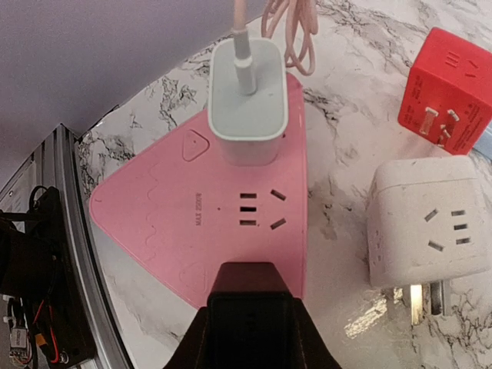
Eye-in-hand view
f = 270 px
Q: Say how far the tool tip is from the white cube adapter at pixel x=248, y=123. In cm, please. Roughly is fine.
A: The gap is 7 cm.
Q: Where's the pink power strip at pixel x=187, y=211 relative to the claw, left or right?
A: Left, no doubt.
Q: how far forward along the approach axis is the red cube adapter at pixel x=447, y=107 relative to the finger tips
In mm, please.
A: Looks like 72 mm.
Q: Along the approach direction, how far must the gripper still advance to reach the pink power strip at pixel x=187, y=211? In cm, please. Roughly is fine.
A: 4 cm in the pointing direction.
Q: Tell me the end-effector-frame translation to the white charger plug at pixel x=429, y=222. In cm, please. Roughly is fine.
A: You'd move 8 cm right, 3 cm up and 1 cm forward.
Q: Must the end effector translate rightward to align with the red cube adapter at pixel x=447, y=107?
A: Yes
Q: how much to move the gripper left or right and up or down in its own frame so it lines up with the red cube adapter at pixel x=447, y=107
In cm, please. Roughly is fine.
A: Aligning the claw with the red cube adapter at pixel x=447, y=107 in the tool frame takes 13 cm right and 7 cm up.
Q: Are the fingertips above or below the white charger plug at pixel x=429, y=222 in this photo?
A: The fingertips appear below the white charger plug at pixel x=429, y=222 in the photo.
